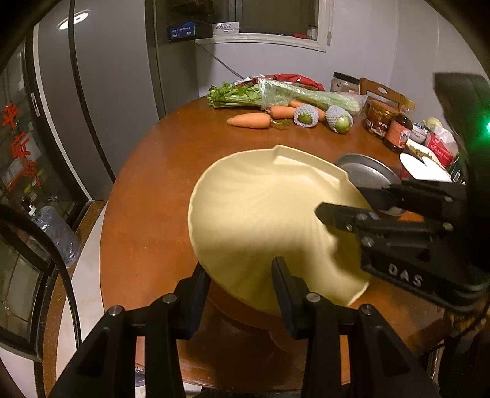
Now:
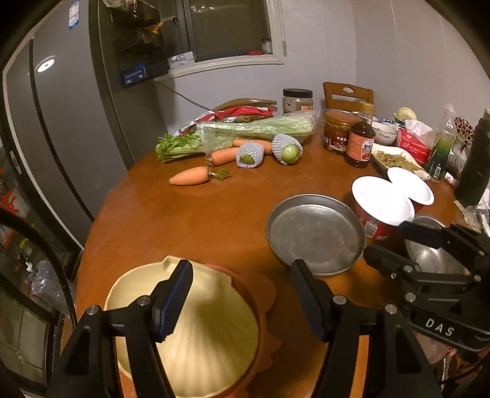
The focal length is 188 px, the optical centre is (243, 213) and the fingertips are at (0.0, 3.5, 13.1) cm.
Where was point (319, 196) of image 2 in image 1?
[372, 159]
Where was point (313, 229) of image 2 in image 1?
[367, 183]
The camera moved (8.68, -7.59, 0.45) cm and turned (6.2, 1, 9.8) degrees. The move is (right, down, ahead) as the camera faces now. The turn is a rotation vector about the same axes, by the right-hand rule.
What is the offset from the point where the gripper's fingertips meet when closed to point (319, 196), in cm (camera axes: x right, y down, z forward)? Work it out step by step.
Match in image 1: (372, 159)
Lens distortion: too large to triangulate
Depth by eye ≈ 27.6 cm
Right of the camera ≈ 11.8 cm
Down from the camera ≈ -2.8 cm
From the fingertips = (right, down, depth) − fingertips = (11.8, -2.8, 27.6) − (0.0, 3.5, 13.1) = (11.8, -6.3, 14.5) cm
Would closing now pinch that exact spot? no
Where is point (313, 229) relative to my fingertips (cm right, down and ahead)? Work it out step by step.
Match in image 1: (367, 183)
Lens distortion: too large to triangulate
Depth by eye ≈ 25.6 cm
Right of the camera ≈ 10.0 cm
Down from the camera ≈ 2.2 cm
From the fingertips = (right, down, depth) − fingertips = (10.0, 2.2, 25.6) − (0.0, 3.5, 13.1) = (10.0, -1.3, 12.5) cm
Would closing now pinch that exact spot? no
